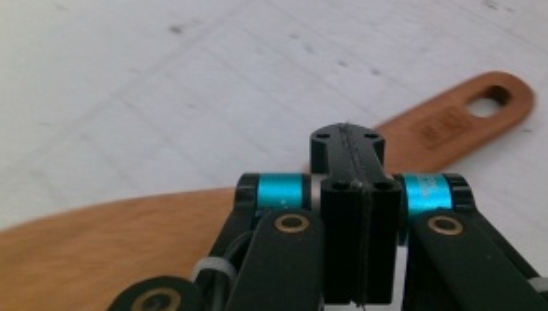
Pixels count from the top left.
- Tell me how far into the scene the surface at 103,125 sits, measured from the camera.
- 15.7 cm.
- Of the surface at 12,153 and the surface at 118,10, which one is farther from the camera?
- The surface at 118,10.
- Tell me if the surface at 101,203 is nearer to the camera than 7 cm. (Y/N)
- N.
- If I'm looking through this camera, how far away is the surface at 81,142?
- 15.4 cm.
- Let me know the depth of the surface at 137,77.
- 16.9 cm.
